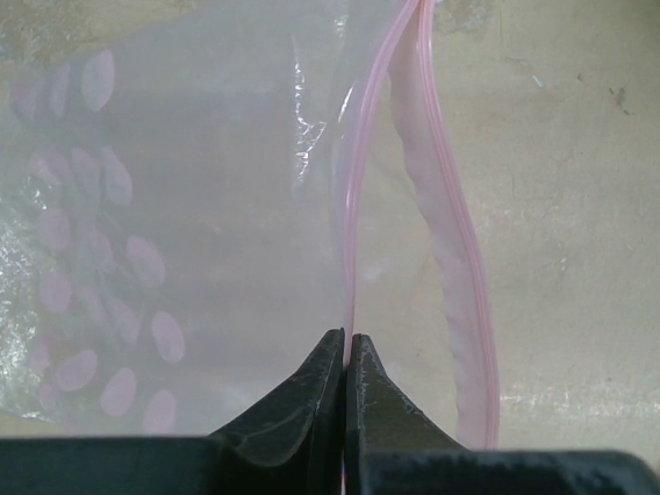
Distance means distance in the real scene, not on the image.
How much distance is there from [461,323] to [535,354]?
54 mm

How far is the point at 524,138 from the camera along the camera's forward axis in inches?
12.41

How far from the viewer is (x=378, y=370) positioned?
0.11 meters

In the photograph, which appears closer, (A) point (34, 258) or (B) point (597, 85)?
(B) point (597, 85)

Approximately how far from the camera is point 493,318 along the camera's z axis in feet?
1.07

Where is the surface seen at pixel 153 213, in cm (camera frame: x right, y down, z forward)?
(-12.1, -2.3, 35.9)

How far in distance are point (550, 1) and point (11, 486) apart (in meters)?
0.36

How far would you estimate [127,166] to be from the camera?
360 millimetres

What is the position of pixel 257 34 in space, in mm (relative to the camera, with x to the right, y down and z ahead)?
(-47, -140, 338)

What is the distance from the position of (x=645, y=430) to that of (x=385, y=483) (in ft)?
1.21

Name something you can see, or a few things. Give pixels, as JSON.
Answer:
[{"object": "clear zip-top bag", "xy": [189, 209]}]

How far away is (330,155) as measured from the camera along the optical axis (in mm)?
339

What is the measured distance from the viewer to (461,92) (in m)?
0.32

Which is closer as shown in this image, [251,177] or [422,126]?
[422,126]

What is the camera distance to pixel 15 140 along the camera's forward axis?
37.1 centimetres

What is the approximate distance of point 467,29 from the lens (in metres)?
0.32

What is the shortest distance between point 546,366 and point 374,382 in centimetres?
26.6
